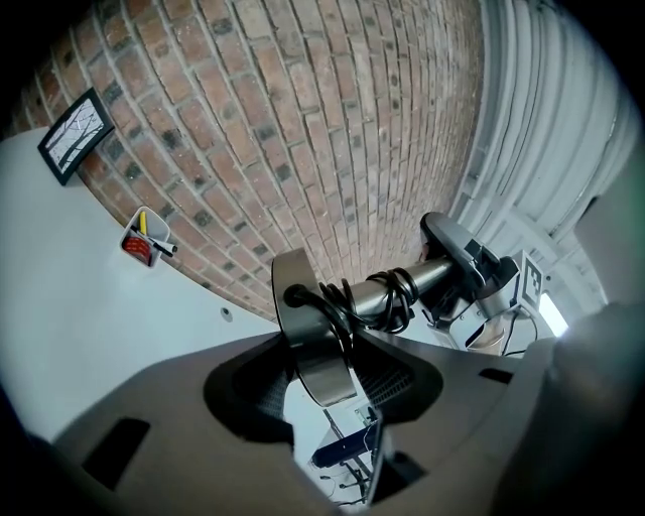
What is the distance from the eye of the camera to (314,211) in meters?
0.48

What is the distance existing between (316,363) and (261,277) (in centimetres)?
52.8

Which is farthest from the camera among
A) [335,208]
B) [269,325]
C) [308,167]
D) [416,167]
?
[269,325]

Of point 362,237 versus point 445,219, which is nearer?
point 445,219

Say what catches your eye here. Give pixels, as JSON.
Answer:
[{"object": "black cord", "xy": [388, 297]}]

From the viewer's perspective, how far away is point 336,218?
54.6 cm

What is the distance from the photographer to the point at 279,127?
0.875 ft

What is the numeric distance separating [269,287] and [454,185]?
146.5cm

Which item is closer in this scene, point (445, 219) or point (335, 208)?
point (445, 219)

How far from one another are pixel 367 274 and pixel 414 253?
2.335 ft

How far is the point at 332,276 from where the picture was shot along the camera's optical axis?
827 millimetres

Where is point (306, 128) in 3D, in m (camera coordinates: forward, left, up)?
(0.294, 0.036, 0.303)

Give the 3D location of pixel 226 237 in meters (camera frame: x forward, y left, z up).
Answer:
(0.378, 0.264, 0.056)

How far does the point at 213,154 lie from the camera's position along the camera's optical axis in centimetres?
23.8

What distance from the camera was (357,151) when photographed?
1.300 ft

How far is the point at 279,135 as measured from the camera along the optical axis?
27.9cm

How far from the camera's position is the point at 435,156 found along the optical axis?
0.57m

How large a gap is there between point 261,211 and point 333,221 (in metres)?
0.26
